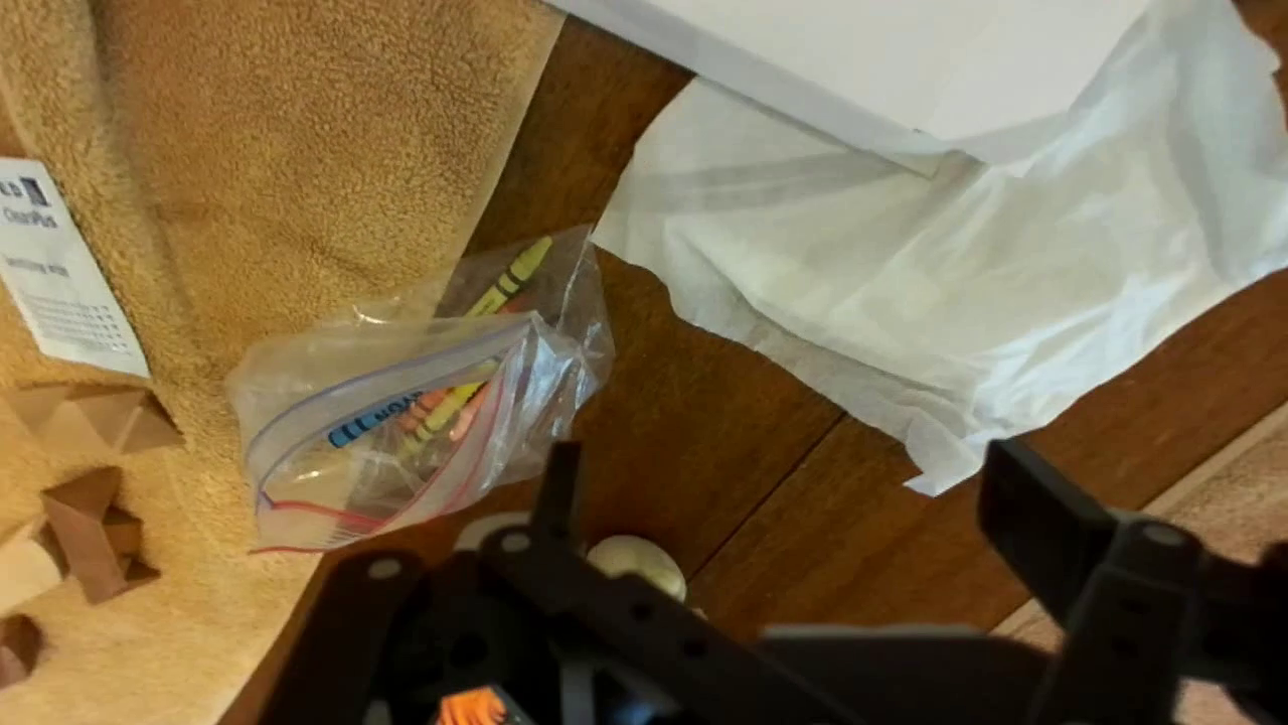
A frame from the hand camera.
Would tapping the bag at <405, 406> from the right move it closer to the middle of the image?
No.
Of two statements, 'the bag at <405, 406> is left of the centre' and 'the bag at <405, 406> is right of the centre', which is true, the second or the first?
The first.
